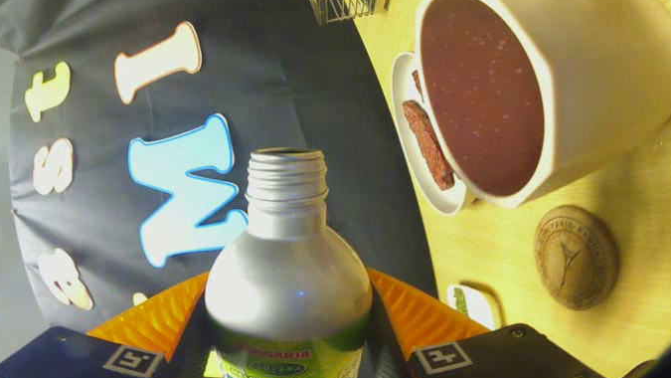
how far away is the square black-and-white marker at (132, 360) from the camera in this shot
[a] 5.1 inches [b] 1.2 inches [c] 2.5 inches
[c]
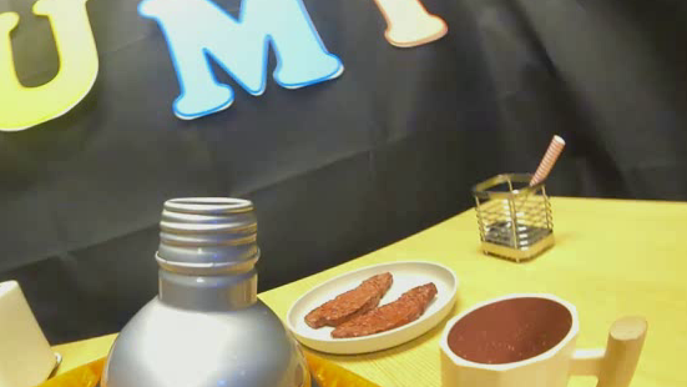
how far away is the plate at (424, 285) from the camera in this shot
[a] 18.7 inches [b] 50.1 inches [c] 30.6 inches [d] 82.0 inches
[a]
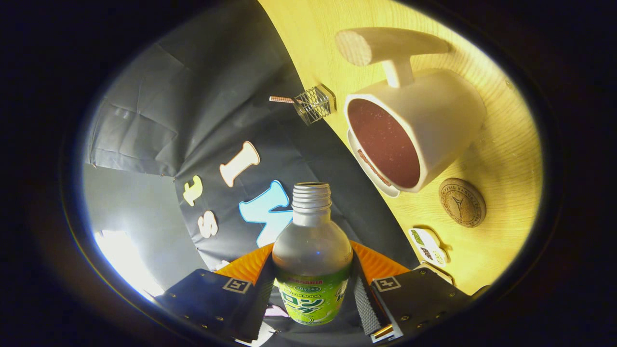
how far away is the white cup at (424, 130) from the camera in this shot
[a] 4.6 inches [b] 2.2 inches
[b]
